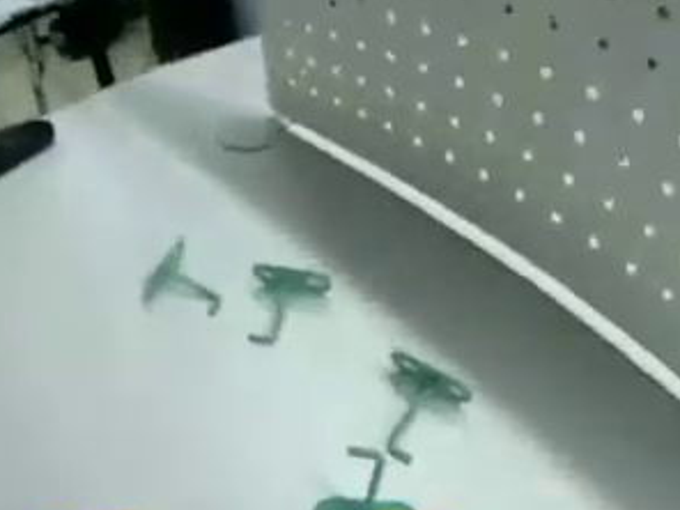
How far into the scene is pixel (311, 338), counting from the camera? around 25.3 centimetres
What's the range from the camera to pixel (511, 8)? around 21.2 centimetres
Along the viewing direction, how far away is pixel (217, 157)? around 38.9 centimetres
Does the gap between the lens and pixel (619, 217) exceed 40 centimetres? no
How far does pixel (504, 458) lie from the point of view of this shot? around 20.4 centimetres
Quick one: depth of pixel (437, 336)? around 25.6 centimetres
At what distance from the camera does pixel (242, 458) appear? around 20.2 centimetres
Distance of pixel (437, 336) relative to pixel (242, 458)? around 12.0 centimetres
